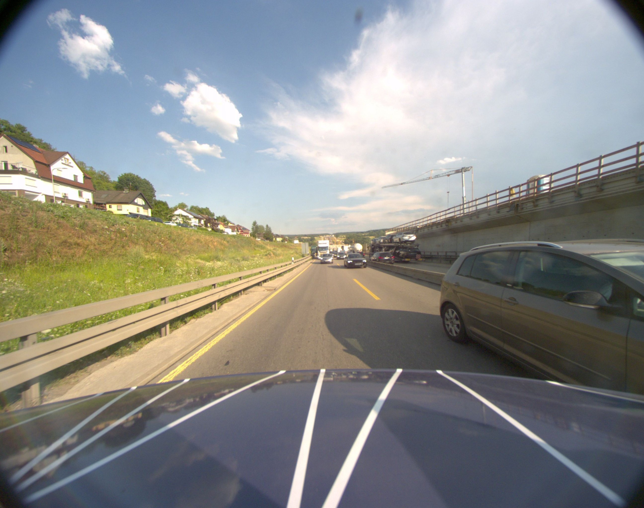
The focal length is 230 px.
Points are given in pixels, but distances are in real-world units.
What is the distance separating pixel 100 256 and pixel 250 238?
205 ft

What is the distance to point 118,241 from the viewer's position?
58.7 feet

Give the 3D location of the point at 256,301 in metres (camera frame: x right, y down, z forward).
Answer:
(-2.29, 1.56, 7.78)

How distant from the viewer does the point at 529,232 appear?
18.3 m

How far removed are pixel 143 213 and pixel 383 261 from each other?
224 ft

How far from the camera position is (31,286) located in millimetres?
8687

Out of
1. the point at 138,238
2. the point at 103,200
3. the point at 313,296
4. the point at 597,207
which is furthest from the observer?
the point at 103,200

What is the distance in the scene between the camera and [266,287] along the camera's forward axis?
1129 centimetres

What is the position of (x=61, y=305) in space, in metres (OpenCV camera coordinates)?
(-7.39, 1.39, 6.40)

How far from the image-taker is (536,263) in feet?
9.12

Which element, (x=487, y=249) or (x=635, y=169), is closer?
(x=635, y=169)

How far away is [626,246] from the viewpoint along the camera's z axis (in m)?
12.4

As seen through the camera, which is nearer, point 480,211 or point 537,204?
point 537,204

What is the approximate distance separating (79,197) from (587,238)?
6989 centimetres

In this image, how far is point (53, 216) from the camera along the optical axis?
15.7 metres

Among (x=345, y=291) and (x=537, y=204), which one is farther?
(x=537, y=204)

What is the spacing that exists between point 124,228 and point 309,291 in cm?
2145

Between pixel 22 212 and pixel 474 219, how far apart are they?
34351 millimetres

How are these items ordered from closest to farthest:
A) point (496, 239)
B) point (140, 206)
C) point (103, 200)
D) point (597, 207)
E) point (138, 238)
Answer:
point (597, 207) → point (138, 238) → point (496, 239) → point (103, 200) → point (140, 206)

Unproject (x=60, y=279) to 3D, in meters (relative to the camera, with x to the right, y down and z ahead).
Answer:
(-11.10, 0.98, 9.54)

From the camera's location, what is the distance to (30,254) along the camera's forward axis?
11.3m

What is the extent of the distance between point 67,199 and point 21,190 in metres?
6.58

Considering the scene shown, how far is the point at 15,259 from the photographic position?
1070 cm
